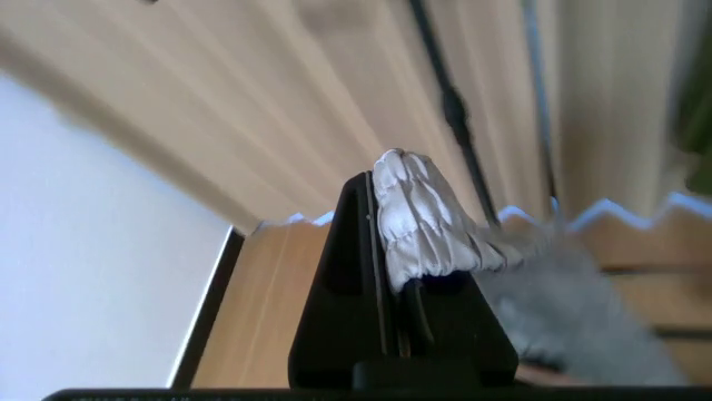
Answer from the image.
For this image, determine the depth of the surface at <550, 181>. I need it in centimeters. 89 cm or so.
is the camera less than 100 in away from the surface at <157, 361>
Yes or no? yes
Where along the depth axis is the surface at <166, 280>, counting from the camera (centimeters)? Looks like 146 cm.
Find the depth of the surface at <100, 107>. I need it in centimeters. The surface at <100, 107> sits about 114 cm away.
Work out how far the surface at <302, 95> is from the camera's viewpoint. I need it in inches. Somewhere near 35 in.
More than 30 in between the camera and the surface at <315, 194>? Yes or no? yes
